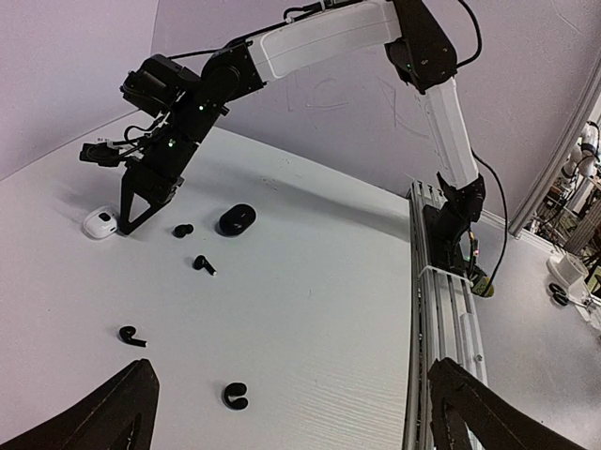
Tell me how far the end effector's fingertips are from the black earbud at (237, 389). (in cm)
approx 21.8 centimeters
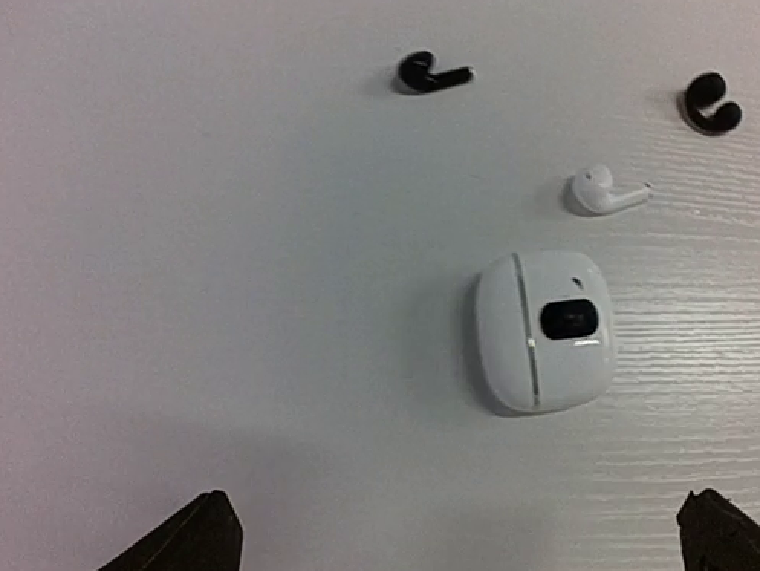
Tell me how far the end effector's fingertips are from the black earbud at (707, 88). (in cm)
approx 19.8 centimeters
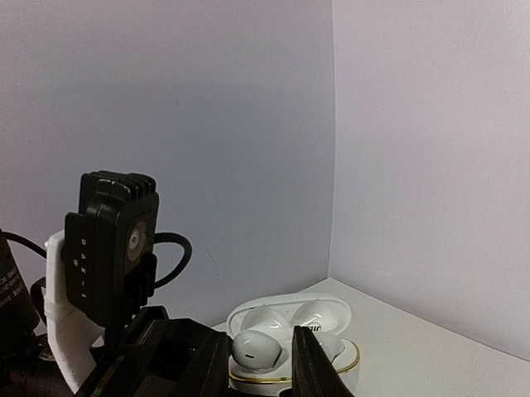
Tell me how far the end effector's fingertips are from the white earbud at (257, 351). (in cm)
approx 0.6 centimeters
